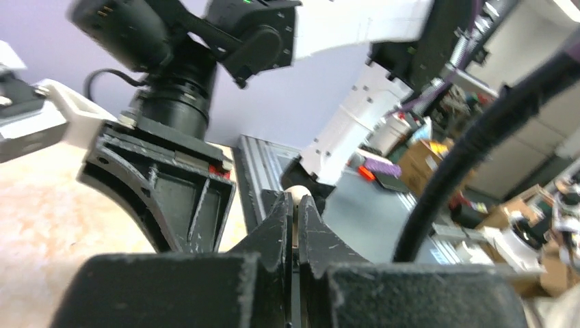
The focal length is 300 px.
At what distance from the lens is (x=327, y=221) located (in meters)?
0.671

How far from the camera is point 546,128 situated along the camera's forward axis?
4.075 m

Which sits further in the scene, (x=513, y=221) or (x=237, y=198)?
(x=513, y=221)

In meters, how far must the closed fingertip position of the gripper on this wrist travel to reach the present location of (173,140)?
0.115

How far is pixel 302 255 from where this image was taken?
0.076m

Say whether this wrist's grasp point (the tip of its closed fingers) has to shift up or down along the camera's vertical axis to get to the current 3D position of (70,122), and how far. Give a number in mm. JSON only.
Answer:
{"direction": "up", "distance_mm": 47}

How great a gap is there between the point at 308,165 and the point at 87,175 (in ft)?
1.058

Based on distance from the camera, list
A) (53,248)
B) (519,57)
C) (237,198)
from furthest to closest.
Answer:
(519,57) → (237,198) → (53,248)

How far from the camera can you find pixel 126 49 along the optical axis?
217 mm

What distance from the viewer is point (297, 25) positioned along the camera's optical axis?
10.61 inches

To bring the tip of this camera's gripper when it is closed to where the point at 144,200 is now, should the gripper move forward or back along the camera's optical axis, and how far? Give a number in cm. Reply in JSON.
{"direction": "forward", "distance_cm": 5.6}

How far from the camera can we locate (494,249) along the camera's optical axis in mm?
911

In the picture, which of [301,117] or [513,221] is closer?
[301,117]

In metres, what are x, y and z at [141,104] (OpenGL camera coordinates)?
(-0.124, 0.048, -0.239)

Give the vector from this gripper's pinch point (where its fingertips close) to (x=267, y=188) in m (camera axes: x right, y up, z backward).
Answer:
(-0.062, -0.035, -0.513)

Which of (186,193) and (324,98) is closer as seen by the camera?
(186,193)

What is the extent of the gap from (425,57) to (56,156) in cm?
57.0

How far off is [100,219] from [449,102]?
5.466 m

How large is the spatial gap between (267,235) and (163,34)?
20.5 cm

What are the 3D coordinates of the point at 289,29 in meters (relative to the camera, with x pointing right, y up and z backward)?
(-0.005, 0.122, -0.267)

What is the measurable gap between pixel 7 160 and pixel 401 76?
1.354 ft

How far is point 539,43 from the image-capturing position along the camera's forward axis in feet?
13.593

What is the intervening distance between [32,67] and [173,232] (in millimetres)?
593

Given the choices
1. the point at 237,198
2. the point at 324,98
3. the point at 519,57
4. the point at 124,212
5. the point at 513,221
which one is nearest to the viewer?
the point at 124,212

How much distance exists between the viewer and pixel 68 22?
0.533 metres

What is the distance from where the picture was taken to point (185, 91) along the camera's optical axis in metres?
0.246

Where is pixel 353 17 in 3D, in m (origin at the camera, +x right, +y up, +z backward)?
(0.060, 0.151, -0.303)
